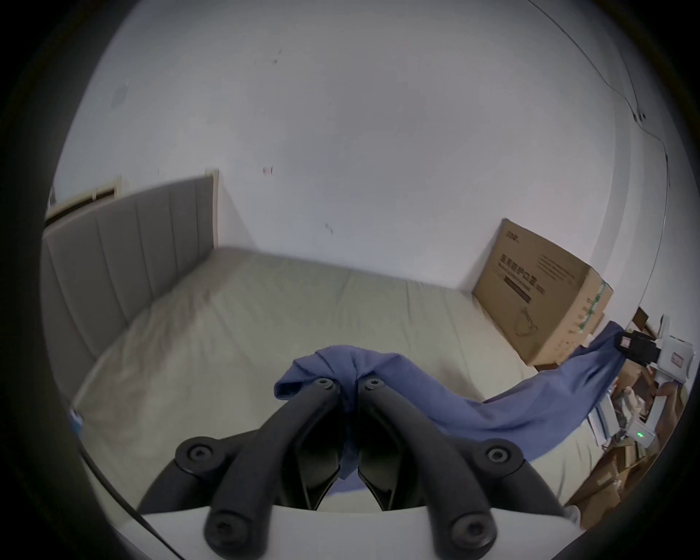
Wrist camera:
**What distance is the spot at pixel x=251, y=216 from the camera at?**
Approximately 89.2 centimeters

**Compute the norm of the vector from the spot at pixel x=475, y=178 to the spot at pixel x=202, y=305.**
Approximately 127.6 centimeters

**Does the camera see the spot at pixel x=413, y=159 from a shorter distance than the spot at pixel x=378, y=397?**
No

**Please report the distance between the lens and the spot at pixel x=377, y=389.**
Approximately 8.4 centimeters

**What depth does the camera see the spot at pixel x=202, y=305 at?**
Approximately 54.9 centimeters

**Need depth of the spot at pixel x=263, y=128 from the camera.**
Approximately 69.3 centimeters

